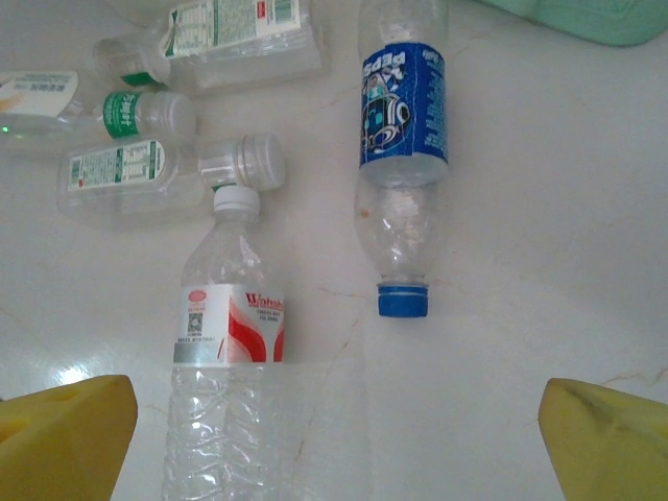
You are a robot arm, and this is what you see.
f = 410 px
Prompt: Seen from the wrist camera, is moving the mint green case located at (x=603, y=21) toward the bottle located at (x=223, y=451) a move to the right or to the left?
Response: Left

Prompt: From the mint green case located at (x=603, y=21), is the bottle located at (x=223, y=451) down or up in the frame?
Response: Down

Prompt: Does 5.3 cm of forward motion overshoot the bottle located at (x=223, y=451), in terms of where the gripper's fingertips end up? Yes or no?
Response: No

